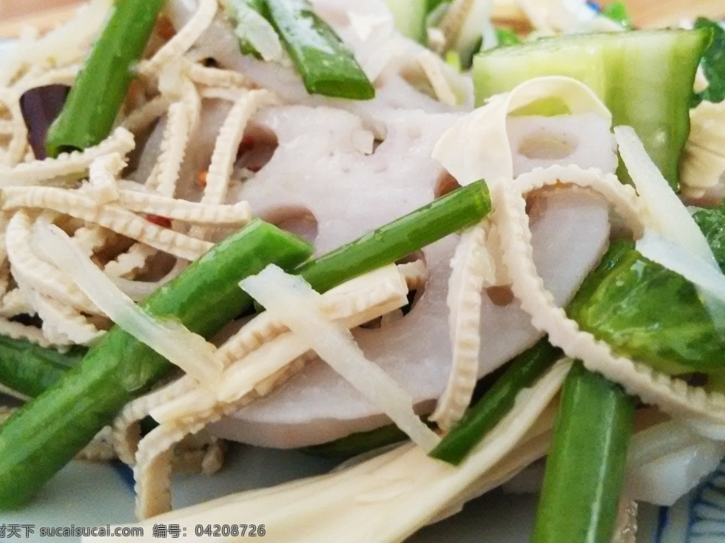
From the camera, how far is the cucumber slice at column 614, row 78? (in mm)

165 millimeters.

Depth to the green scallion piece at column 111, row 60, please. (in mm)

169 millimeters.

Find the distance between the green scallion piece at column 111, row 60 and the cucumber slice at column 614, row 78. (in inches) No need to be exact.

3 inches.

